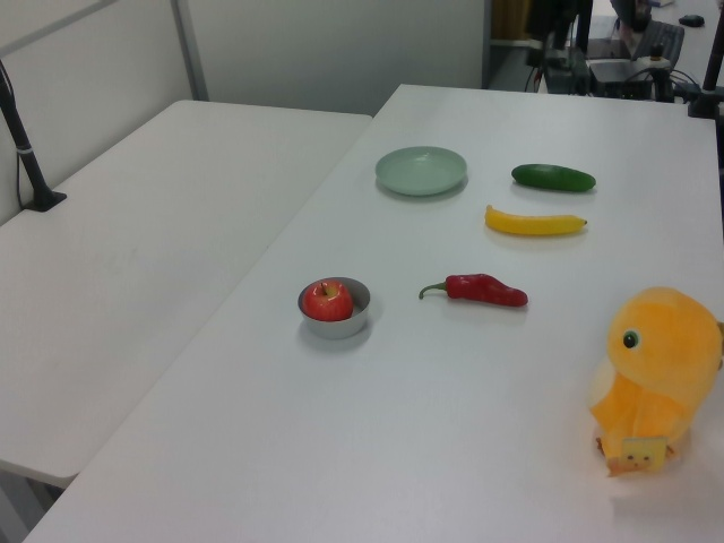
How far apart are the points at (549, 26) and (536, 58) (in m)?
0.041
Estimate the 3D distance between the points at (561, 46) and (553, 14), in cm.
10.4
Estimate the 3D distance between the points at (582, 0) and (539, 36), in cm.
13.8
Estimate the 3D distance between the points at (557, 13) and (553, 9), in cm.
1.2
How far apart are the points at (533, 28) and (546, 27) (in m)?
0.017
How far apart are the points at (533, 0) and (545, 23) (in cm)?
3.1
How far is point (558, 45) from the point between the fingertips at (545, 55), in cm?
4.4
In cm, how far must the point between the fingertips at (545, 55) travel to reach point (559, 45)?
4.4
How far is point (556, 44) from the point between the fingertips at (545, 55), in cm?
4.4
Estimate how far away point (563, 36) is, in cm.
96.2
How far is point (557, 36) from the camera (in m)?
0.967
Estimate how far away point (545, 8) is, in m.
0.845
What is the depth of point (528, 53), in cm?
89.8
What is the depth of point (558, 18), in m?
0.872
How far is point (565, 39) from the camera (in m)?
0.962
